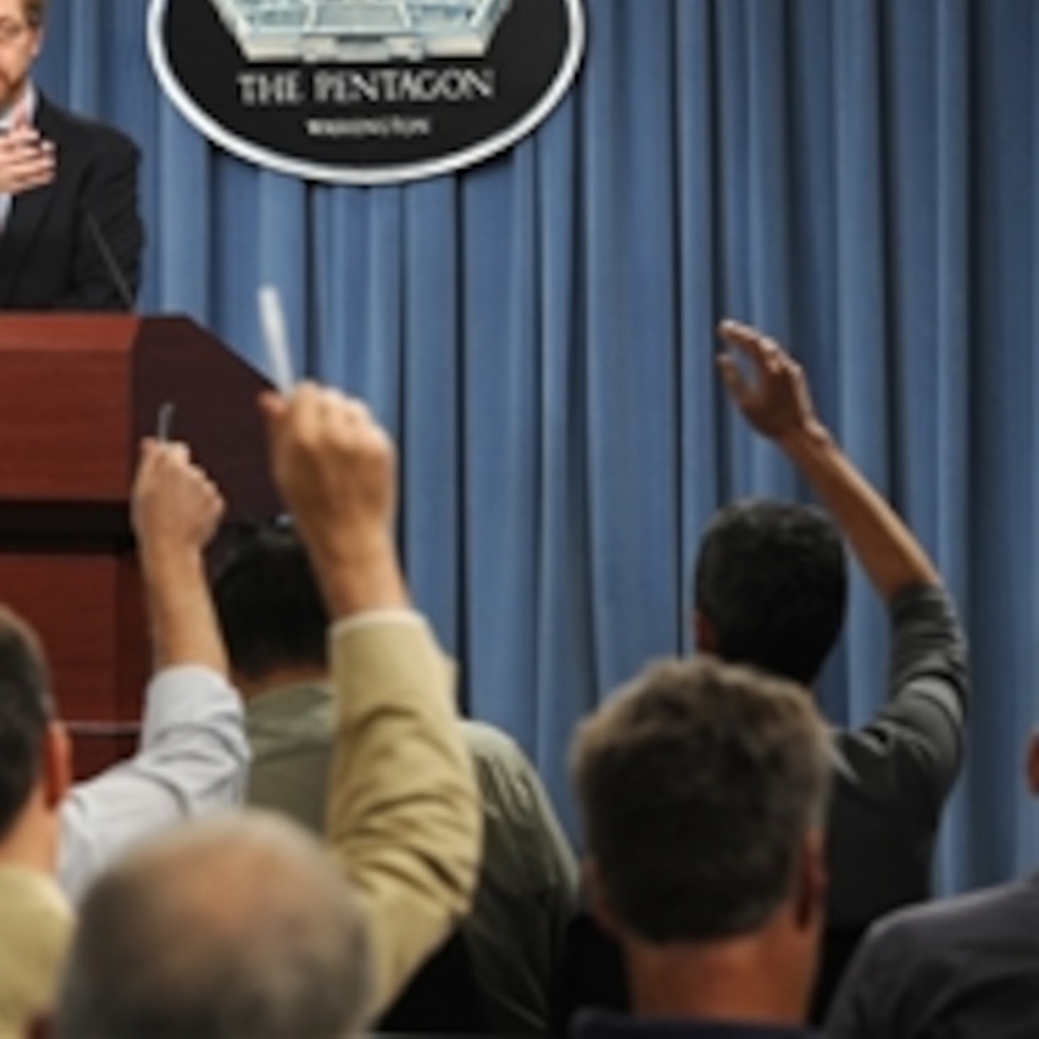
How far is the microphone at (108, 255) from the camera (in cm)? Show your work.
Edge pixels: (86, 211), (135, 310)
Physical size across the line of sight ≈ 16.7 cm
Apparent size = sqrt((135 - 86)^2 + (310 - 211)^2) = 110 px
Focal length ≈ 4920 px
Depth = focal length * physical size / apparent size = 4920 * 16.7 / 110 = 746.9 cm
